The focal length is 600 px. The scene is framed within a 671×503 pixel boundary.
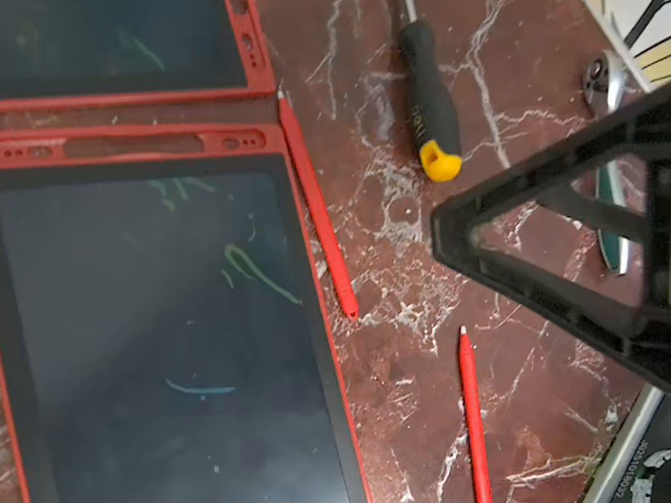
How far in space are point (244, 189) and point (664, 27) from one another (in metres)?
0.406

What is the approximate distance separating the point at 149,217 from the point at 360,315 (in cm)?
11.2

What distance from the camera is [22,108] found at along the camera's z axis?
0.282 meters

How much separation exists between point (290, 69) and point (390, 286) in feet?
0.400

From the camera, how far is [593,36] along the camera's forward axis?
459 millimetres

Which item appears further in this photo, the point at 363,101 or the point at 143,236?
the point at 363,101

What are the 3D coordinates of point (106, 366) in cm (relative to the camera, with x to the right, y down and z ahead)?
(-9.7, 4.8, 26.1)

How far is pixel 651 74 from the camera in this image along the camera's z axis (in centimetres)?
54.2

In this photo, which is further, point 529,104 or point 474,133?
point 529,104

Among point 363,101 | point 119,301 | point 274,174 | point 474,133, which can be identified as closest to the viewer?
point 119,301

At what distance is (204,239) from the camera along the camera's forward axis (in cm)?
29.4

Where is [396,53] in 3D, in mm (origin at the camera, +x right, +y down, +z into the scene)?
(39, -108, 378)

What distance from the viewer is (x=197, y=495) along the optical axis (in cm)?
25.8

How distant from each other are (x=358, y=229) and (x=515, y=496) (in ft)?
0.552

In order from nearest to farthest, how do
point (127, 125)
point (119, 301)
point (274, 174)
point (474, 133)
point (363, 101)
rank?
point (119, 301) → point (127, 125) → point (274, 174) → point (363, 101) → point (474, 133)

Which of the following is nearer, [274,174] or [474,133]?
[274,174]

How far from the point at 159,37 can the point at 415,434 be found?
0.740 ft

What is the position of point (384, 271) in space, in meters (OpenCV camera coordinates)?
(0.028, 0.012, 0.332)

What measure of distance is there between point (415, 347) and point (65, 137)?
0.633 ft

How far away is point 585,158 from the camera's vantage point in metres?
0.143

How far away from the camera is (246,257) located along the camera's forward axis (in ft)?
0.982

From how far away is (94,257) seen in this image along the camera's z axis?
0.898 ft

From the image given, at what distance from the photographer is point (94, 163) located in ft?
0.940
